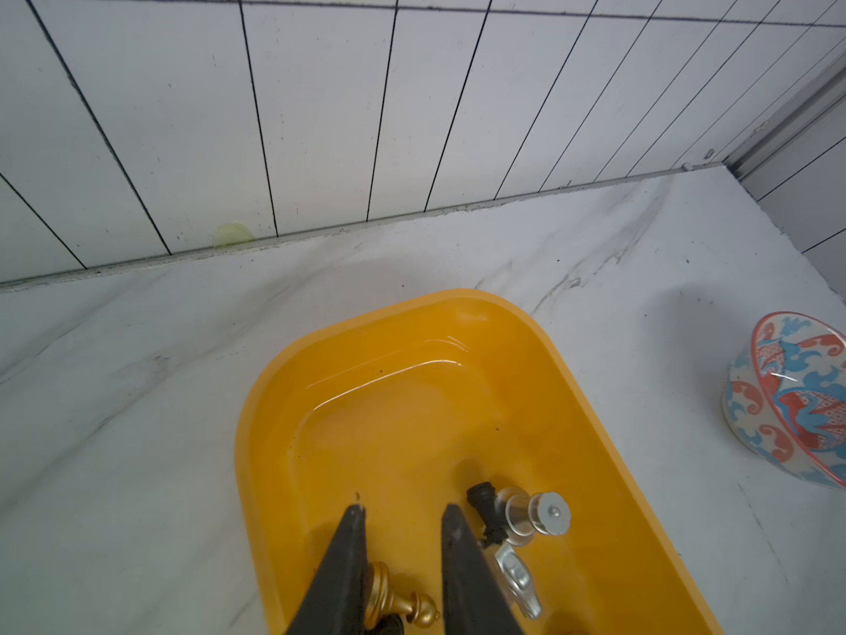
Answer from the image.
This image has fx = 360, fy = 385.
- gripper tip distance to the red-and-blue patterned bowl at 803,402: 36.1 centimetres
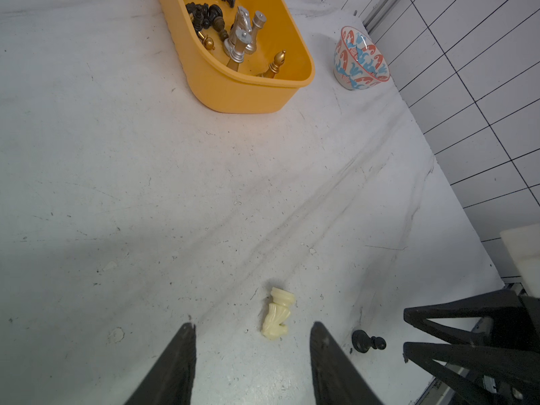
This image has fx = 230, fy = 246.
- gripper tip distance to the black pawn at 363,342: 21.0 centimetres
